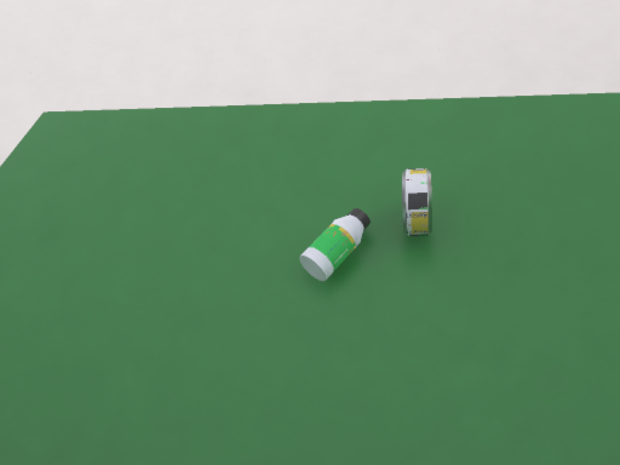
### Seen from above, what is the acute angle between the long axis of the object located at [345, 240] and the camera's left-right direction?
49°

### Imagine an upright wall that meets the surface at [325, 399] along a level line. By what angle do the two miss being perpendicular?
0°

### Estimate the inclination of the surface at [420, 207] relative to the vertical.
39°

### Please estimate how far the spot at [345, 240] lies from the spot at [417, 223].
90 millimetres

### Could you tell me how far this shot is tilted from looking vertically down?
41°

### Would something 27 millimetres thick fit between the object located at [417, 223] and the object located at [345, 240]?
yes

